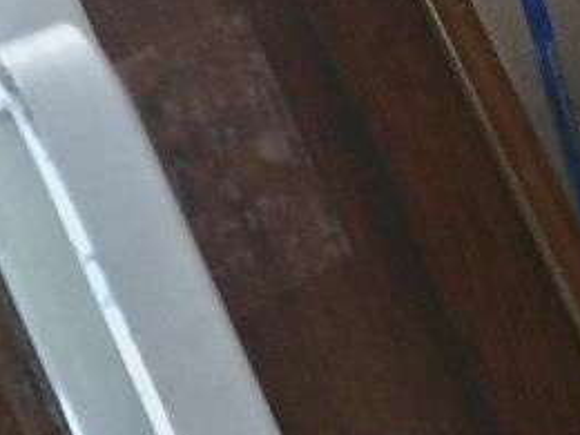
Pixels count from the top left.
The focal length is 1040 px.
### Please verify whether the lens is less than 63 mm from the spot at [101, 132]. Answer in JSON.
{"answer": false}

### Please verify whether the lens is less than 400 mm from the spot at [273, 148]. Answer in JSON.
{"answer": true}

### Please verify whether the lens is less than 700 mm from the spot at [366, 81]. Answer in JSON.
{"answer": true}

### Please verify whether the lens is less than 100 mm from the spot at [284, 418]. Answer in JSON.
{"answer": false}

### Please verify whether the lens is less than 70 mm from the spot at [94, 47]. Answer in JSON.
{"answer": false}

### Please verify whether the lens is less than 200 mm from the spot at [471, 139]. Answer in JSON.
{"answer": false}

